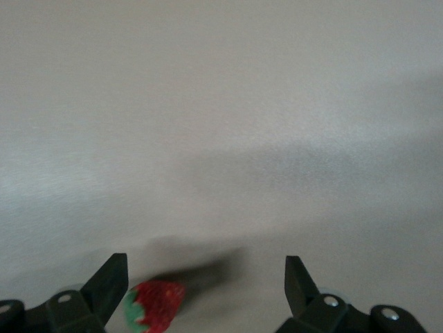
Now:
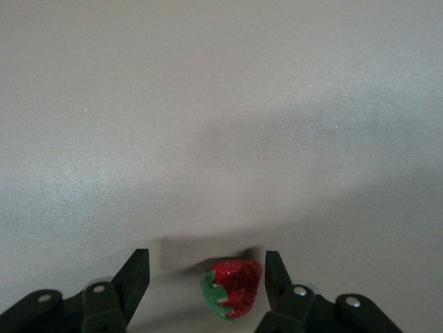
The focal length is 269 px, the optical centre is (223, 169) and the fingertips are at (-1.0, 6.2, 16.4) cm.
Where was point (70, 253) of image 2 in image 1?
out of view
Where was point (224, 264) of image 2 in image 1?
[147, 285]
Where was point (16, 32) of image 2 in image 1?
out of view
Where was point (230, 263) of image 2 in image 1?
[152, 284]
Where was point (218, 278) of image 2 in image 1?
[139, 297]
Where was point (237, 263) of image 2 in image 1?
[159, 284]
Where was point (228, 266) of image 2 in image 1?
[150, 287]
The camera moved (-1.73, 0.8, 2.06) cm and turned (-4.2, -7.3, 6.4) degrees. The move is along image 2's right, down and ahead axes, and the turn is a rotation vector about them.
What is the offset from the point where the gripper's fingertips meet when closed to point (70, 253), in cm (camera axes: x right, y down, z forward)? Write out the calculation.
Match in image 1: out of view, so can't triangulate
Estimated depth ≈ 16.1 cm
Right of the camera = (x - centre x) × depth / focal length = (70 - 223) × 16.1 / 269 = -9.2 cm
Down from the camera = (y - centre y) × depth / focal length = (253 - 169) × 16.1 / 269 = 5.0 cm
Offset = (right, down, depth) - fingertips = (-9.2, 5.0, 16.1) - (-1.0, 6.2, 16.4) = (-8.2, -1.2, -0.3) cm
Between the fingers? no
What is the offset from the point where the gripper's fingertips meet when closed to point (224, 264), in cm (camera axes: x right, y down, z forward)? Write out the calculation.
Match in image 1: (147, 285)
Lens distortion: small
Corrected for the turn = (147, 285) rotated by (4.2, 7.3, -6.4) degrees = (196, 265)
Shift in x = 196 - 224 = -28 px
Pixels from centre = 196 - 223 = -27 px
Depth = (focal length × move right - pixels from centre × move ahead) / shift = (269 × (-1.73) - (-27) × 2.06) / (-28) = (-465.37 - (-55.62)) / (-28) = -409.75 / (-28) = 14.6 cm
Right of the camera = (x - centre x) × depth / focal length = (224 - 223) × 14.6 / 269 = 0.1 cm
Down from the camera = (y - centre y) × depth / focal length = (264 - 169) × 14.6 / 269 = 5.2 cm
Offset = (right, down, depth) - fingertips = (0.1, 5.2, 14.6) - (-1.0, 6.2, 16.4) = (1.1, -1.0, -1.8) cm
Between the fingers? maybe
